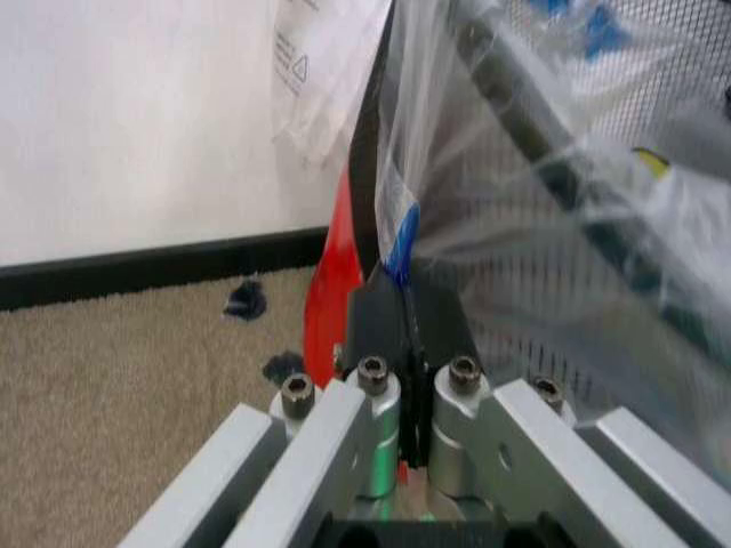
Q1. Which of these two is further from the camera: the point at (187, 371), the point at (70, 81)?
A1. point at (187, 371)

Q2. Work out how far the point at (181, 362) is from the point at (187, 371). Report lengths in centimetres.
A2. 1.3

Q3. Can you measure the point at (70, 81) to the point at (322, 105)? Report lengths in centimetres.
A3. 24.4

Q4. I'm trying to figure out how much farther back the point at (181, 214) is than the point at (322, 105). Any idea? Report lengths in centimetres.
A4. 14.1

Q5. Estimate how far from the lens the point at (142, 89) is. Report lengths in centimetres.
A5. 36.4

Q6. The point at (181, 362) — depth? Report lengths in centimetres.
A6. 44.7

